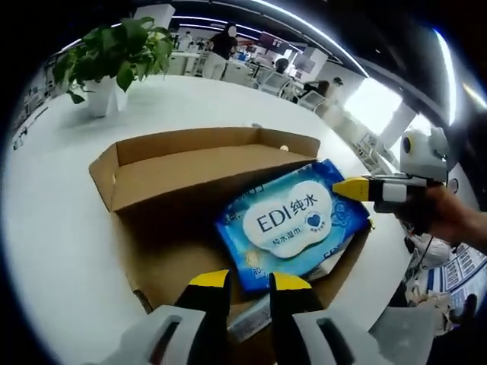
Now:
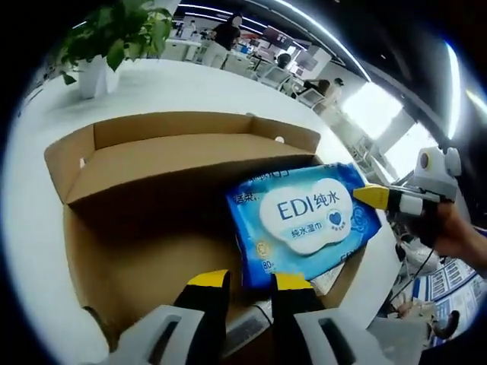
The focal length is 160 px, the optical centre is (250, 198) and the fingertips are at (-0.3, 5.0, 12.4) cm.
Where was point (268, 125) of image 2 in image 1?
[274, 135]
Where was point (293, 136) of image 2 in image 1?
[295, 144]
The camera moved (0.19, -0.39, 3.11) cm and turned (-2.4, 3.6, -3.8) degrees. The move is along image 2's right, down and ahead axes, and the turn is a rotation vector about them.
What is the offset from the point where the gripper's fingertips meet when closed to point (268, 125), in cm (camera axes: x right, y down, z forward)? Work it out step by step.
Match in image 1: (274, 135)
Lens distortion: small
Without the rotation = (274, 135) rotated by (2.4, -3.6, 3.8) degrees = (269, 129)
Disparity in y = 129 − 125 = 4 px, too small to triangulate
Estimated depth ≈ 28.9 cm
Right of the camera ≈ 3.5 cm
Down from the camera ≈ -14.1 cm
Offset = (right, down, depth) − fingertips = (3.5, -14.1, 28.9) − (-0.3, 5.0, 12.4) = (3.8, -19.1, 16.5) cm
Is that point where the fingertips would close? no
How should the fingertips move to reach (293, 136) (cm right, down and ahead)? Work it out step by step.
Match in image 1: (295, 144)
Lens distortion: small
Without the rotation = (295, 144) rotated by (2.4, -3.6, 3.8) degrees = (289, 140)
Disparity in x = 289 − 293 = -4 px, too small to triangulate
Estimated depth ≈ 26.3 cm
Right of the camera ≈ 7.6 cm
Down from the camera ≈ -11.0 cm
Offset = (right, down, depth) − fingertips = (7.6, -11.0, 26.3) − (-0.3, 5.0, 12.4) = (7.9, -16.0, 13.9) cm
Is that point where the fingertips would close? no
